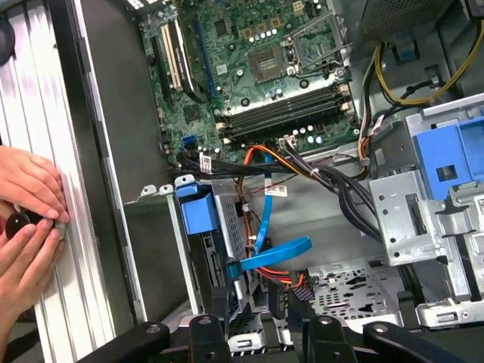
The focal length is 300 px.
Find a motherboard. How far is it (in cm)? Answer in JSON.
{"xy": [258, 76], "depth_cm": 37.6}
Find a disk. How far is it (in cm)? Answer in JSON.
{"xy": [207, 264], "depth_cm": 24.6}
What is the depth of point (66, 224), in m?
0.46
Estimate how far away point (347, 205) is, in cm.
25.7
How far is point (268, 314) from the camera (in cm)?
22.0
